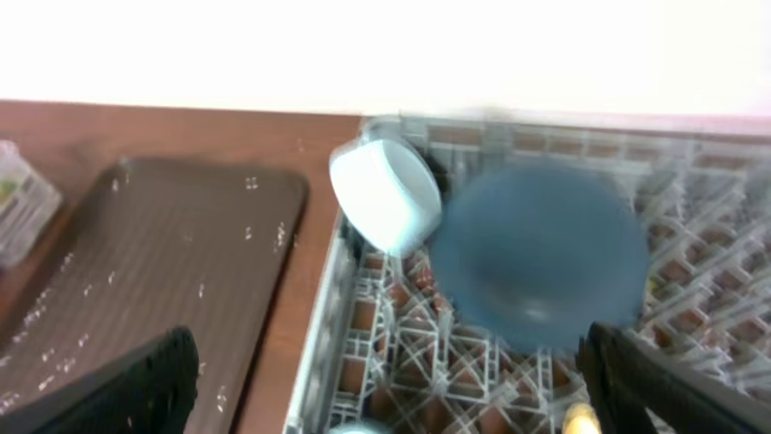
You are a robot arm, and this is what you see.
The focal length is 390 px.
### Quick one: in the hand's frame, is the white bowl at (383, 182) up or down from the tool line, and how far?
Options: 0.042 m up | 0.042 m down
0.042 m down

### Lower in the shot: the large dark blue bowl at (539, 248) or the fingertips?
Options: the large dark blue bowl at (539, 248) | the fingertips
the fingertips

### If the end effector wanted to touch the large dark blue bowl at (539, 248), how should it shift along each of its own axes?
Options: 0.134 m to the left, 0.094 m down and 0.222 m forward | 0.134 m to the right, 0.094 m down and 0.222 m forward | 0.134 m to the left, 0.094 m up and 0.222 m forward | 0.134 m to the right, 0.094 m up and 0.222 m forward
0.134 m to the right, 0.094 m down and 0.222 m forward

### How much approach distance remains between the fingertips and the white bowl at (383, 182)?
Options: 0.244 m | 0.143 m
0.244 m

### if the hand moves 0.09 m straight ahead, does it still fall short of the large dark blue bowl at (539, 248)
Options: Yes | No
Yes

